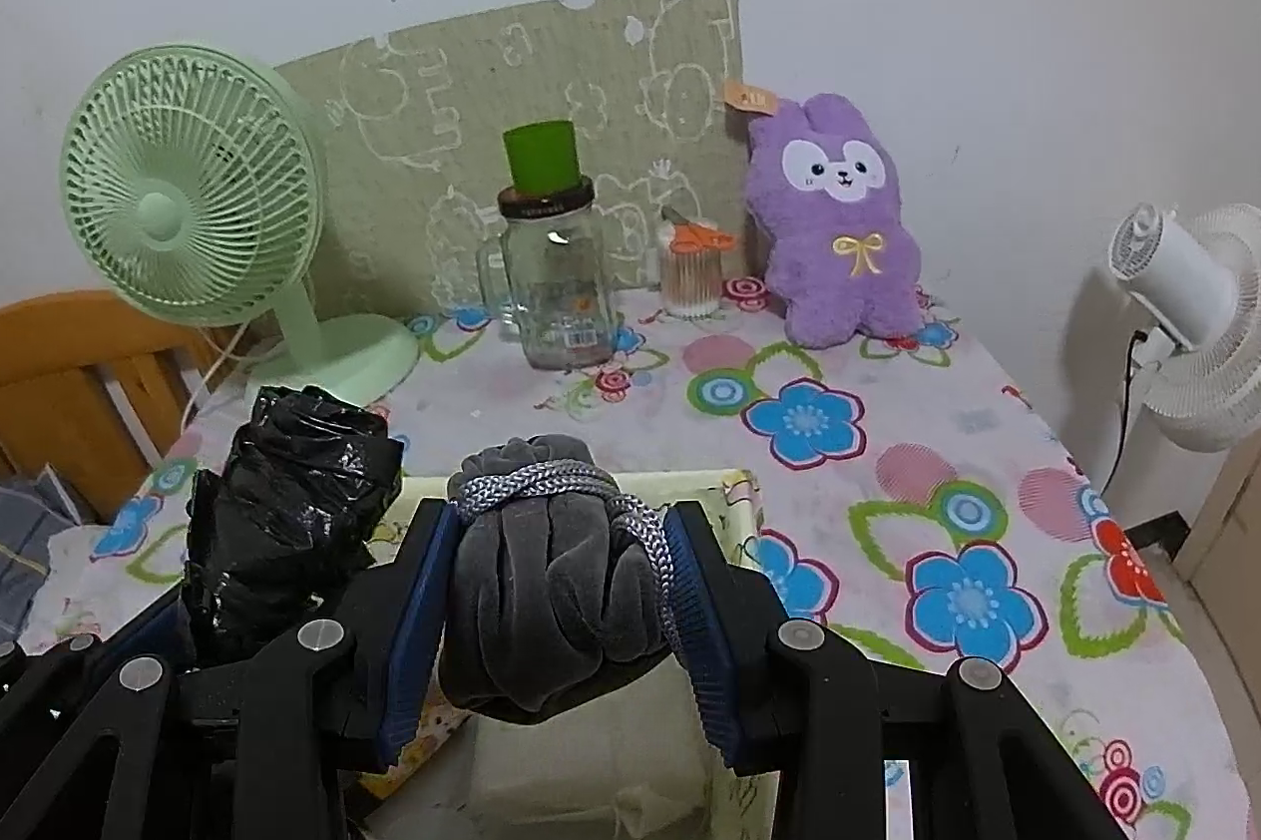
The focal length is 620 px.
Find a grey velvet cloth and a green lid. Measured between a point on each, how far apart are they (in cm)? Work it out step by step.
Grey velvet cloth: pixel (555, 595), depth: about 10.2 cm
Green lid: pixel (544, 163), depth: about 41.7 cm
Offset across the image: about 18.1 cm
Depth offset = 41.7 - 10.2 = 31.5 cm
Distance = sqrt(offset across the image^2 + depth offset^2) = sqrt(18.1^2 + 31.5^2) = 36.3 cm
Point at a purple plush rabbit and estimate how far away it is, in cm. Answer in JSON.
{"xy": [821, 185], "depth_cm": 43.9}
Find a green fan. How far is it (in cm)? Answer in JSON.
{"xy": [190, 163], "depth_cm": 32.4}
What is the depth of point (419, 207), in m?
0.574
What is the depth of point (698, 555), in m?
0.097
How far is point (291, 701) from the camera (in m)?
0.061
